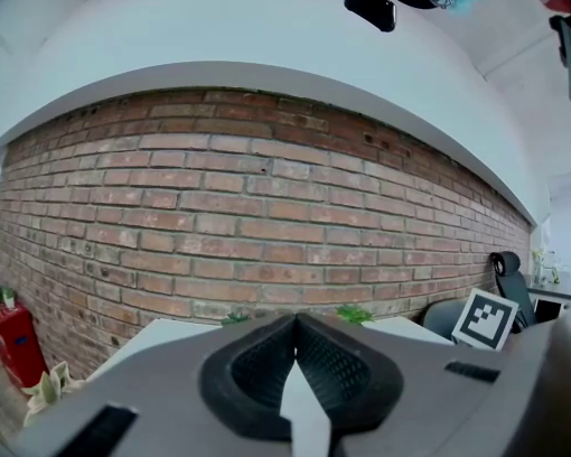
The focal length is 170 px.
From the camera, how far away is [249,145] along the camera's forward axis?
451mm

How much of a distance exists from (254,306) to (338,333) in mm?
400

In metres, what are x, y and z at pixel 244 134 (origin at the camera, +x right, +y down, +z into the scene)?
(-0.120, -0.271, 0.450)

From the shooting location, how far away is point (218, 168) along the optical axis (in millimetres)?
436

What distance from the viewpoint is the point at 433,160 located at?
56.3 centimetres

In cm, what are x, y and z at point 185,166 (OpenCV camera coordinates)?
(-28.0, -17.4, 42.2)

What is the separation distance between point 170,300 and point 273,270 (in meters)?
0.300

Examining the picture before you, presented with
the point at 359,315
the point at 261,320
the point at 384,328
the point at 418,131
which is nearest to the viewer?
the point at 261,320

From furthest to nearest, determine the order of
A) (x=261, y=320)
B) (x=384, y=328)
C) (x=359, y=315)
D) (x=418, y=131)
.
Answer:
1. (x=418, y=131)
2. (x=384, y=328)
3. (x=359, y=315)
4. (x=261, y=320)

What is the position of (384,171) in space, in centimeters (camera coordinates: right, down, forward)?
(33.9, -19.7, 51.4)

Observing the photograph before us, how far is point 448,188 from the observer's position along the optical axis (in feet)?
1.874

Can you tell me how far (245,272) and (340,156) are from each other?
0.445 metres

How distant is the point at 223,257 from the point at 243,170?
0.238m

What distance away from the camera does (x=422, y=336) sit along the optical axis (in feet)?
1.129

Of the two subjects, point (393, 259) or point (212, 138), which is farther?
point (393, 259)

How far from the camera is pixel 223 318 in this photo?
0.412 meters

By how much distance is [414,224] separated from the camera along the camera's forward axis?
52.3cm

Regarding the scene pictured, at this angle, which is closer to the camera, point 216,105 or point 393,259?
point 216,105

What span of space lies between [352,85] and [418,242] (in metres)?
0.563

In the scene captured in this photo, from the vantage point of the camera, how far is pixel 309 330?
3.48 inches

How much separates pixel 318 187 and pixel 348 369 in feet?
1.510

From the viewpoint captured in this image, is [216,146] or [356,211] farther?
[356,211]

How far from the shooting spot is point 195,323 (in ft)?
1.310
